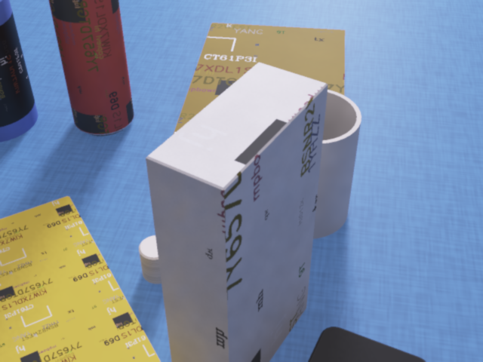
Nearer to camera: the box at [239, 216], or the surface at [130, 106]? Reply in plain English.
Looks like the box at [239, 216].
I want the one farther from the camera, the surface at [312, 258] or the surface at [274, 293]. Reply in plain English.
The surface at [312, 258], I'd say.
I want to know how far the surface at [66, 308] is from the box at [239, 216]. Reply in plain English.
Around 18.1 cm.
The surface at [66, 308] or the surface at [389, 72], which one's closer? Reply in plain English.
The surface at [66, 308], it seems.
